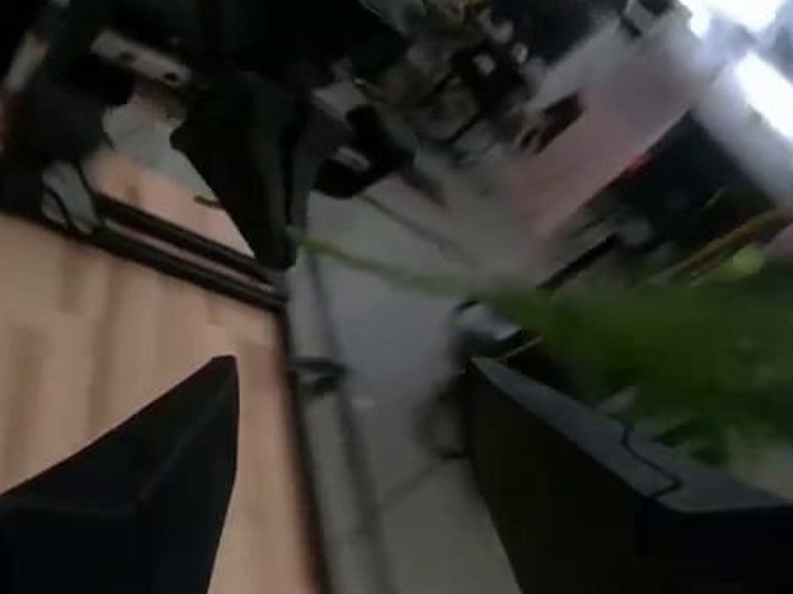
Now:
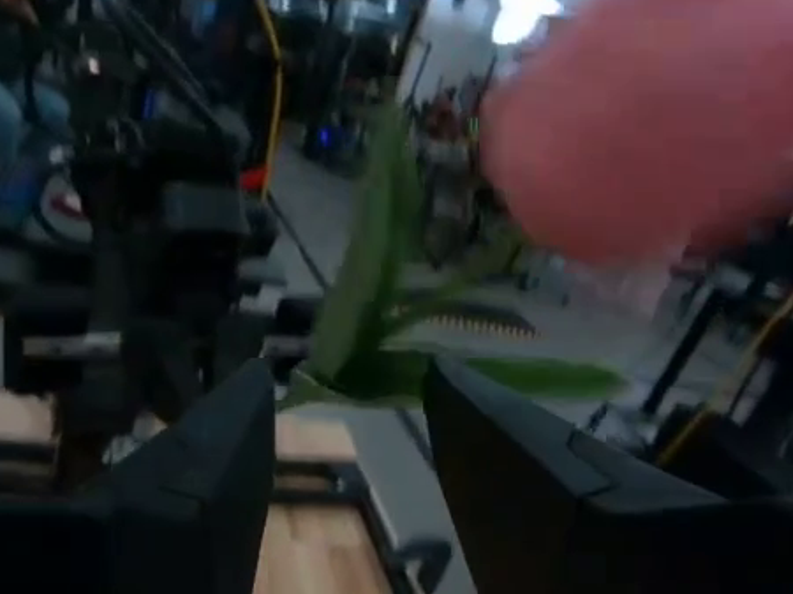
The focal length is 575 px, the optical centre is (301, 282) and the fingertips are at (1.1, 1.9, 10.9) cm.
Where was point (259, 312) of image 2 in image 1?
[329, 109]
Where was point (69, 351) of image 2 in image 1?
[137, 65]
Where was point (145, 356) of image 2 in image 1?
[225, 112]
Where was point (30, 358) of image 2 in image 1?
[95, 55]
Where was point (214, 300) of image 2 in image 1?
[312, 78]
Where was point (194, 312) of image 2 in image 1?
[296, 87]
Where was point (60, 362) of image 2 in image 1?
[119, 71]
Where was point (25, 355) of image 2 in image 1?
[92, 49]
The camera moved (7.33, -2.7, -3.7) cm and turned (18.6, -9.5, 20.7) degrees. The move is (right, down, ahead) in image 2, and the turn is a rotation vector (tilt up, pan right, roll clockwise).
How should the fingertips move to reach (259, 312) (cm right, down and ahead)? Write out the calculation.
In image 1: (329, 109)
Lens distortion: small
Corrected for the turn = (329, 109) rotated by (-18.6, 9.5, -20.7) degrees = (393, 280)
Disparity in x = 393 - 259 = 134 px
Pixels from centre = 393 - 301 = 92 px
Depth = (focal length × move right - pixels from centre × move ahead) / disparity = (575 × 7.33 - 92 × (-3.7)) / 134 = (4214.75 - (-340.4)) / 134 = 4555.15 / 134 = 34.0 cm
Right of the camera = (x - centre x) × depth / focal length = (259 - 301) × 34.0 / 575 = -2.5 cm
Down from the camera = (y - centre y) × depth / focal length = (312 - 282) × 34.0 / 575 = 1.8 cm
Offset = (right, down, depth) - fingertips = (-2.5, 1.8, 34.0) - (1.1, 1.9, 10.9) = (-3.6, -0.1, 23.1) cm
Between the fingers? no
